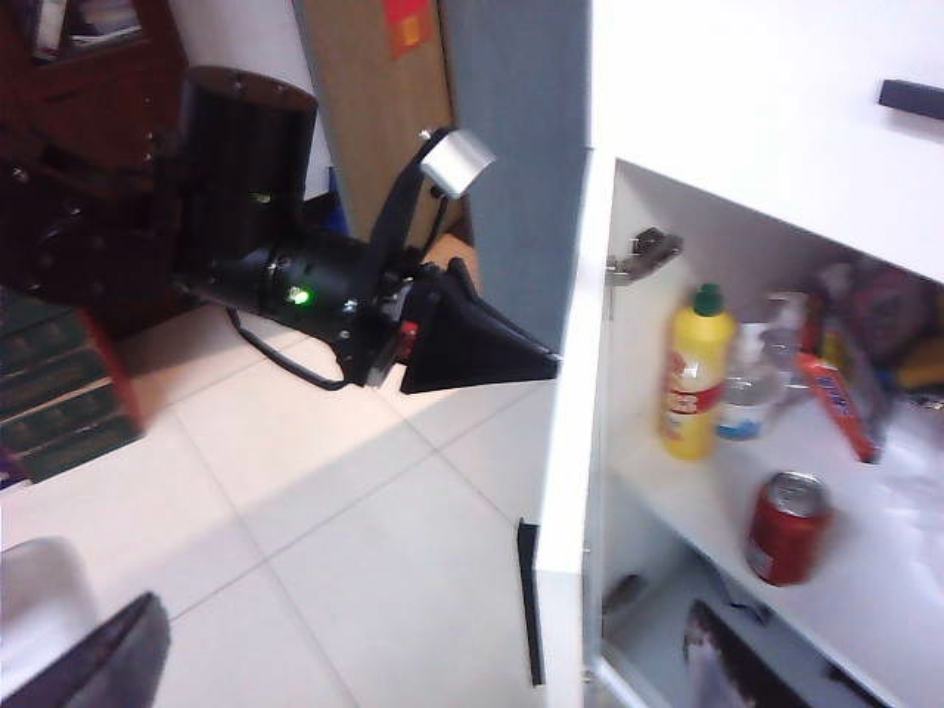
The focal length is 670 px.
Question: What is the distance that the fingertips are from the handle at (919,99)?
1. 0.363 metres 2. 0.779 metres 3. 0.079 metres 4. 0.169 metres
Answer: 1. 0.363 metres

